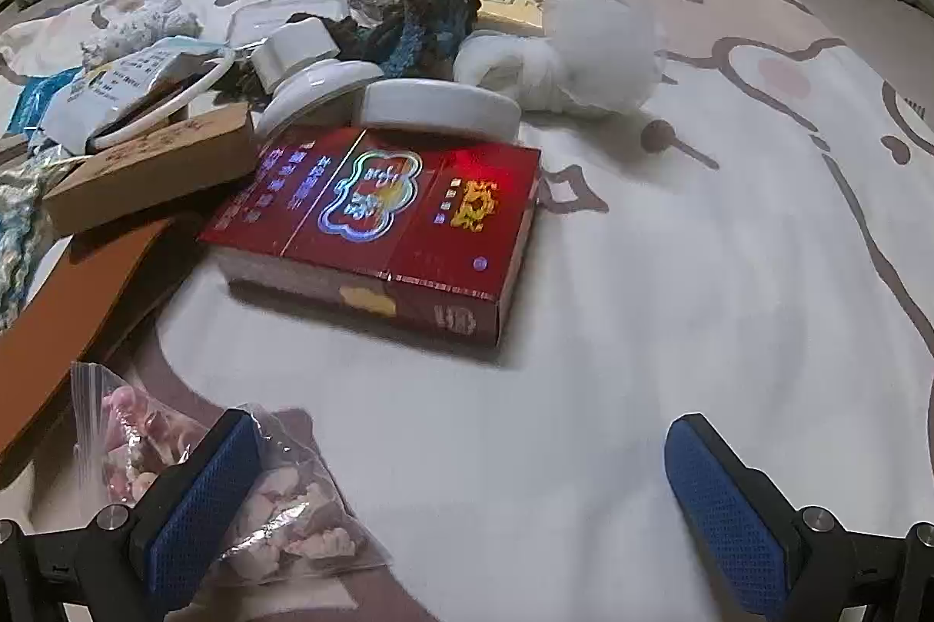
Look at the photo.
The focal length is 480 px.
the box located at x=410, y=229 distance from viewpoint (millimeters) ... 114
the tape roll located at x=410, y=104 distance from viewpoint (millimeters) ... 128
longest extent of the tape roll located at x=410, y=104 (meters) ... 0.048
